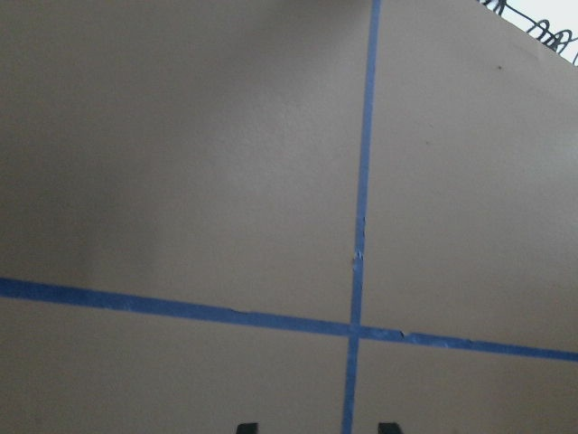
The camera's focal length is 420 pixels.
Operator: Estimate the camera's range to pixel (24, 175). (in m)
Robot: Somewhere near 0.233 meters.
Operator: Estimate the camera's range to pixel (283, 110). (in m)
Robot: Somewhere near 0.326 meters.
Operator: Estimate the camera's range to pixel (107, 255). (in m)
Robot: Somewhere near 0.252 meters.
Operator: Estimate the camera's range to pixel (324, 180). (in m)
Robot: Somewhere near 0.343 meters.
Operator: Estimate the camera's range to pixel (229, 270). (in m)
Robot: Somewhere near 0.292 meters.
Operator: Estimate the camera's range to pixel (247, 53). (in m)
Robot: Somewhere near 0.313 meters.
